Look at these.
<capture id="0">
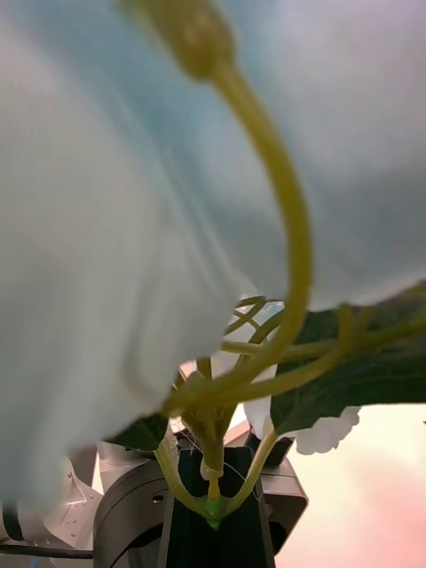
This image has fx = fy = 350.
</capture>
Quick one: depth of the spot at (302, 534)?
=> 405 millimetres
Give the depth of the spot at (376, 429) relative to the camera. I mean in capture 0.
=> 481 millimetres
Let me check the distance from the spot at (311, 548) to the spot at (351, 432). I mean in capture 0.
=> 165 millimetres
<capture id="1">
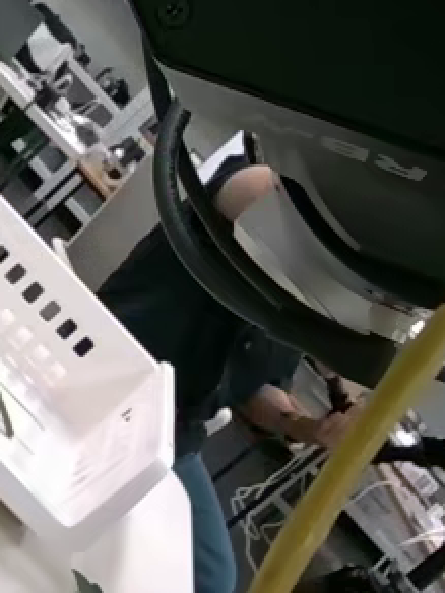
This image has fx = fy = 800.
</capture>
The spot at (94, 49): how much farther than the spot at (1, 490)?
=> 5093 millimetres
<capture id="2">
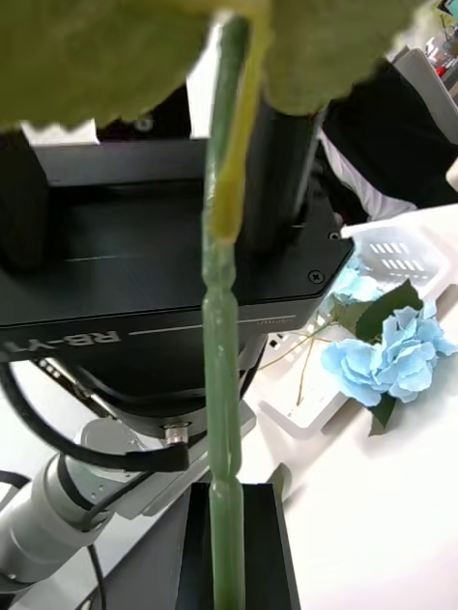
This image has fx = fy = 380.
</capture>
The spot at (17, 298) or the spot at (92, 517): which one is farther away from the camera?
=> the spot at (92, 517)
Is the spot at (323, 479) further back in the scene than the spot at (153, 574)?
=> no
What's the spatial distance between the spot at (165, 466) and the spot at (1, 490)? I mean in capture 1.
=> 120 millimetres
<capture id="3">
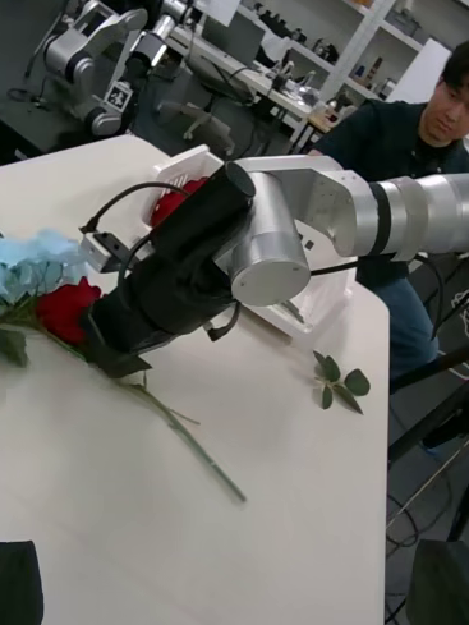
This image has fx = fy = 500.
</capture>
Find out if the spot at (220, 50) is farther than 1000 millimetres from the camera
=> yes
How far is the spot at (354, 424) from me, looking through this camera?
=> 744 millimetres
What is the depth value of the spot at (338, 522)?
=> 580 millimetres
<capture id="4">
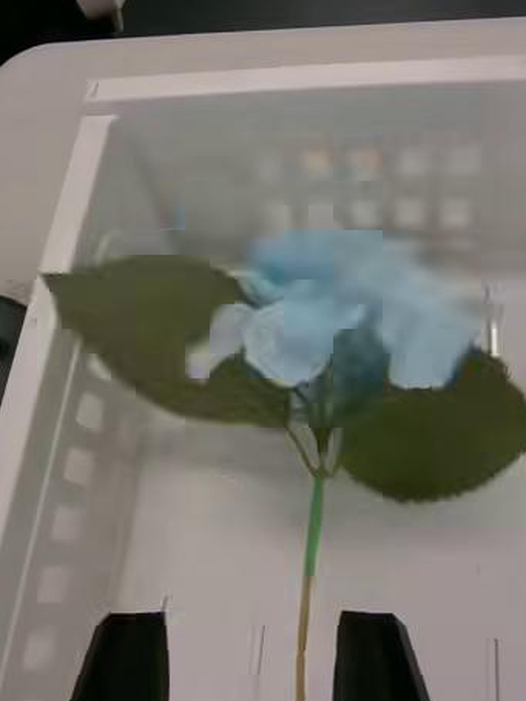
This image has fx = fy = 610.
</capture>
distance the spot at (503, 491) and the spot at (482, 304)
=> 103 millimetres
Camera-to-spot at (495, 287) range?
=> 342 millimetres
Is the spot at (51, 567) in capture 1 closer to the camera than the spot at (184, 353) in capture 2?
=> no
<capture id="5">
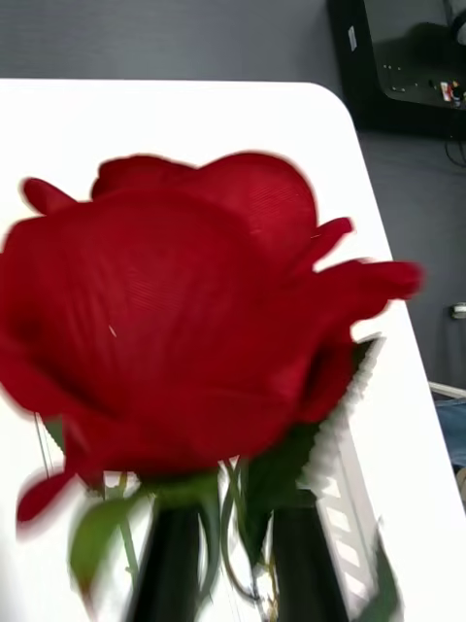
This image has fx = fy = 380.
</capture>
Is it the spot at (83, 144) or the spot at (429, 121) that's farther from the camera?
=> the spot at (429, 121)
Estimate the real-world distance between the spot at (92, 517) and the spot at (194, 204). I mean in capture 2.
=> 253 millimetres
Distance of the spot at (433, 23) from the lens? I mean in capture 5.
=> 1412 millimetres
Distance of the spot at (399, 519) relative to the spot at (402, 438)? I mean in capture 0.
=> 106 millimetres
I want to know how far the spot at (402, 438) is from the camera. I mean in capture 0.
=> 450 millimetres
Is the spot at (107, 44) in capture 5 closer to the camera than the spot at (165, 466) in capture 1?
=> no
